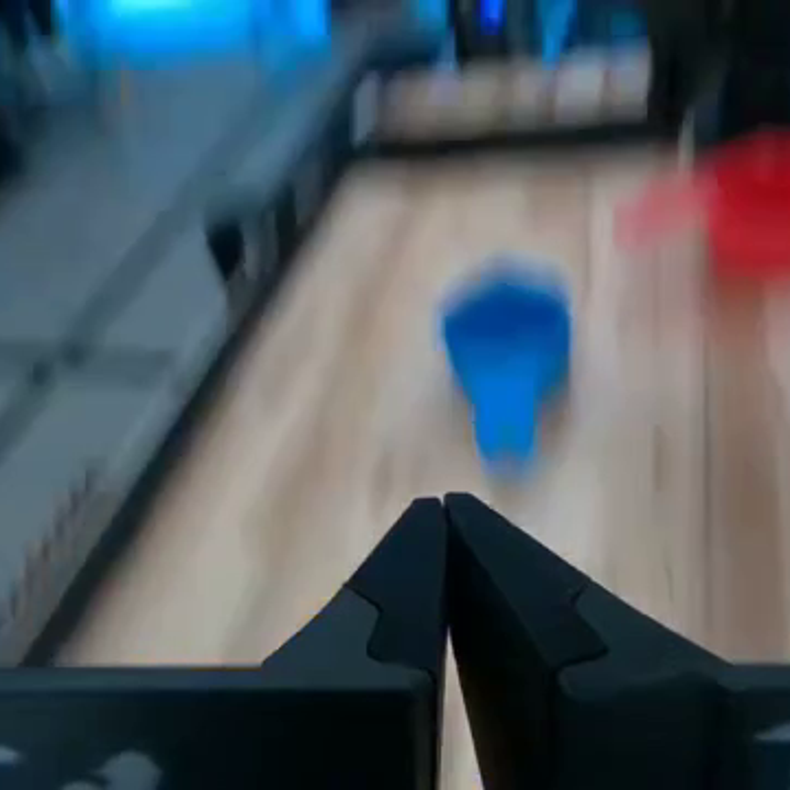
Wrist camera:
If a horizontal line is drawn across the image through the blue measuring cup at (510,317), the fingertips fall below it.
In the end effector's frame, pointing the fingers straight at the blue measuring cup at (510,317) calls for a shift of 8 centimeters to the right and 5 centimeters down.
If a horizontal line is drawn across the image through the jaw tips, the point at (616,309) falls above it.
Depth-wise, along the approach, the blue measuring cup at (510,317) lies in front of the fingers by 36 centimeters.
